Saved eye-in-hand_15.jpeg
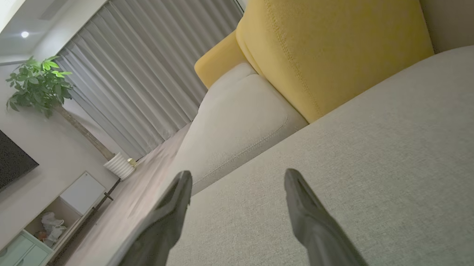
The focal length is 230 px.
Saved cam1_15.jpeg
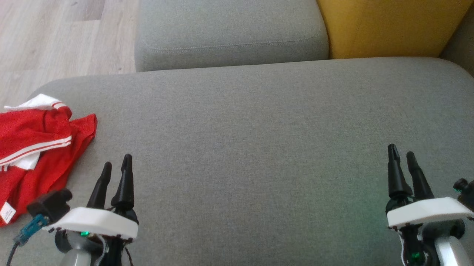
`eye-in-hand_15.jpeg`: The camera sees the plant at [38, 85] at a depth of 300 centimetres.
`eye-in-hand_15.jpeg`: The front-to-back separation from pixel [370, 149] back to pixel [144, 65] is 346 centimetres.
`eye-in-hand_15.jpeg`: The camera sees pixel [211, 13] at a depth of 353 centimetres.
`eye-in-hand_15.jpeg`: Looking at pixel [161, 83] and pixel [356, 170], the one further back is pixel [161, 83].
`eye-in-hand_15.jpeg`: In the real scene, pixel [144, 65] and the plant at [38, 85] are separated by 143 centimetres, point to point.
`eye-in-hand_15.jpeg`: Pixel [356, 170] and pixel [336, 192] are 4 centimetres apart.
